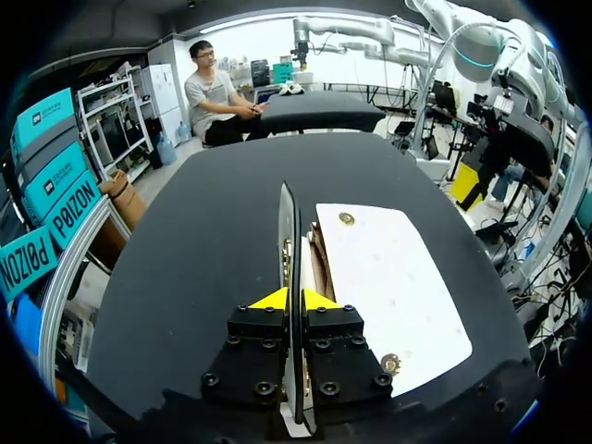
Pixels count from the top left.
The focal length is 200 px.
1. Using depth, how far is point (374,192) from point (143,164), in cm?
391.1
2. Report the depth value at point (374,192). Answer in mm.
352
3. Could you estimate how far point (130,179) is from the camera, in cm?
236.6
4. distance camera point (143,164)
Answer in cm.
271.3
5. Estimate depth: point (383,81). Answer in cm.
355.0
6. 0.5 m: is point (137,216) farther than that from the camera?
Yes.
